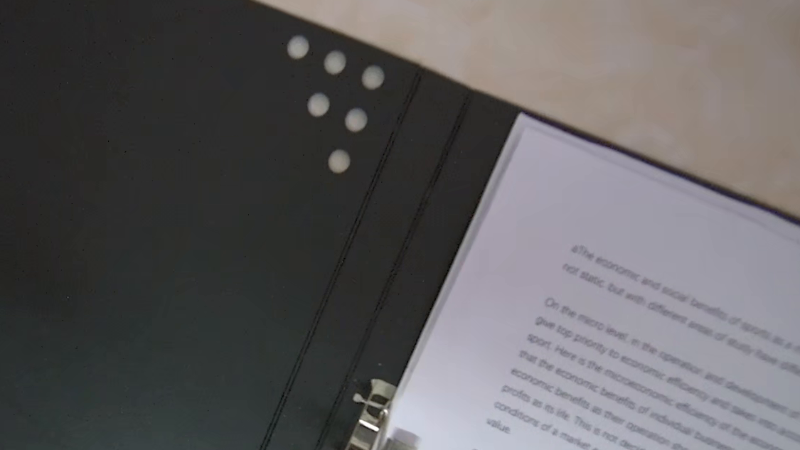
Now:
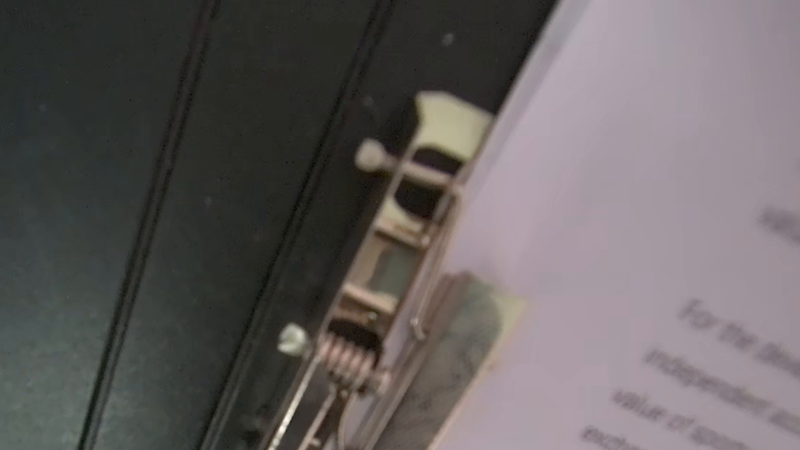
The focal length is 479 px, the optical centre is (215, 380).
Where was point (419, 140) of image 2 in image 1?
[372, 393]
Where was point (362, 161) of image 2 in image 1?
[355, 399]
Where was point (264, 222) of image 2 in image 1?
[319, 417]
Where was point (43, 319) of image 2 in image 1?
out of view
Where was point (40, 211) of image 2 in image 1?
[238, 410]
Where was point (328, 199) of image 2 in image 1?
[342, 410]
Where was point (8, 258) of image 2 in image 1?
[222, 427]
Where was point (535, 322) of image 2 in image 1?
out of view
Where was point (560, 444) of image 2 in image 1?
out of view
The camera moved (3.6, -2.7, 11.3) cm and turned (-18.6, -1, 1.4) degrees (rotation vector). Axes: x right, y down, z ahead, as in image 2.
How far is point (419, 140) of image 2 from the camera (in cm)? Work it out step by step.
In image 1: (372, 393)
Lens distortion: small, but non-square pixels can throw off triangulation
Depth ~ 6.0 cm
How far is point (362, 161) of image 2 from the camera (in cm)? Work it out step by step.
In image 1: (355, 399)
Lens distortion: small, but non-square pixels can throw off triangulation
Depth ~ 6.1 cm
